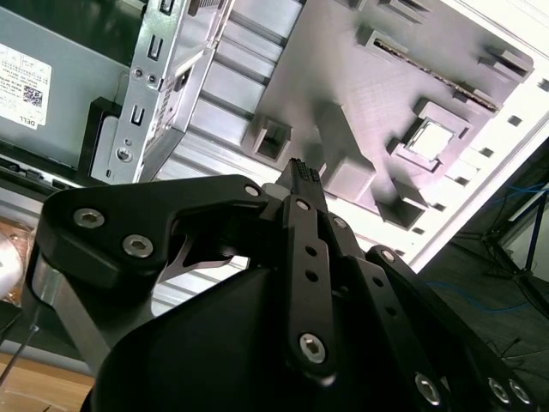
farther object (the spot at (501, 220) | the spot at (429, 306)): The spot at (501, 220).
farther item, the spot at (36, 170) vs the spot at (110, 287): The spot at (36, 170).
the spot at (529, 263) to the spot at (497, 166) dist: 38.7 inches.
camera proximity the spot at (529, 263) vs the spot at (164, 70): The spot at (164, 70).
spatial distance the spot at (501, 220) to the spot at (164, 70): 59.5 inches.
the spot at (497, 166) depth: 14.9 inches.
